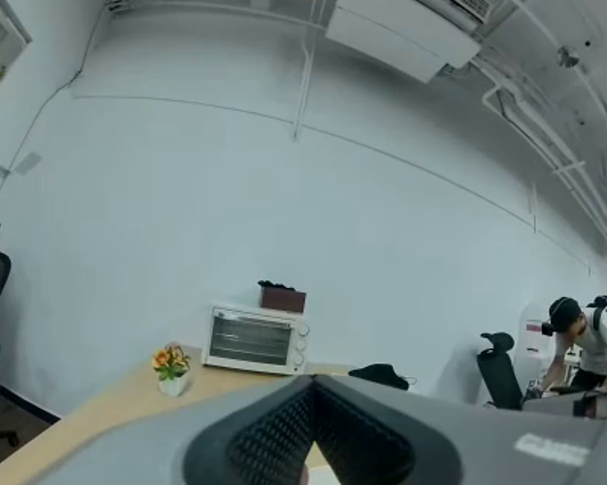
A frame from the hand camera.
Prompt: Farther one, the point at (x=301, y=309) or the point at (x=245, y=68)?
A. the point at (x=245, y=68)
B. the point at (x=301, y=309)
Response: A

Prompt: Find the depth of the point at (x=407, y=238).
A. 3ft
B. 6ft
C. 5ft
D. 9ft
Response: C

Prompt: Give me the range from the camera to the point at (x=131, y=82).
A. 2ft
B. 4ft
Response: B

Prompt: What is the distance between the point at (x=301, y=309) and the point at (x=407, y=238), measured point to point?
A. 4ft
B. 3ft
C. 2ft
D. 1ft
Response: B

